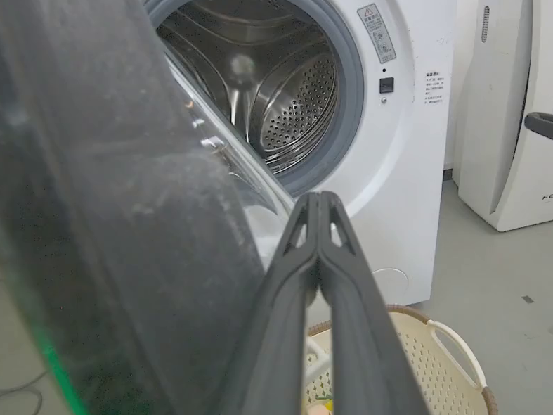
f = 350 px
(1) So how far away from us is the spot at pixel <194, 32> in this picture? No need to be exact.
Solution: approx. 0.75m
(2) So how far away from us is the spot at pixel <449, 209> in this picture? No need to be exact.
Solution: approx. 1.00m
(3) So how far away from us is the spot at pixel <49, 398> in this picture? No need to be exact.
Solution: approx. 0.71m
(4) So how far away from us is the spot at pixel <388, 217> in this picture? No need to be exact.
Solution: approx. 0.58m
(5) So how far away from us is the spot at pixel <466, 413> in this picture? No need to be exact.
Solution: approx. 0.43m
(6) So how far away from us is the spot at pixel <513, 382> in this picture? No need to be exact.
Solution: approx. 0.55m
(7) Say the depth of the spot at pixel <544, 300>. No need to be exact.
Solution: approx. 0.67m
